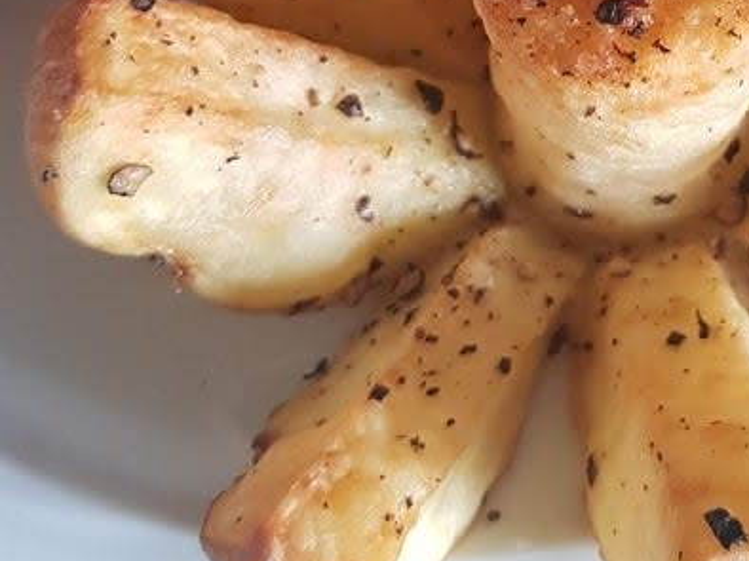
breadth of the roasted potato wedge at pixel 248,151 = 2.5 cm
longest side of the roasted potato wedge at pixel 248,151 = 4.2 cm
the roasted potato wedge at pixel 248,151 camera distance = 25.7 cm
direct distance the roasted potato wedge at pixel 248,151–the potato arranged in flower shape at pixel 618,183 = 3.4 cm
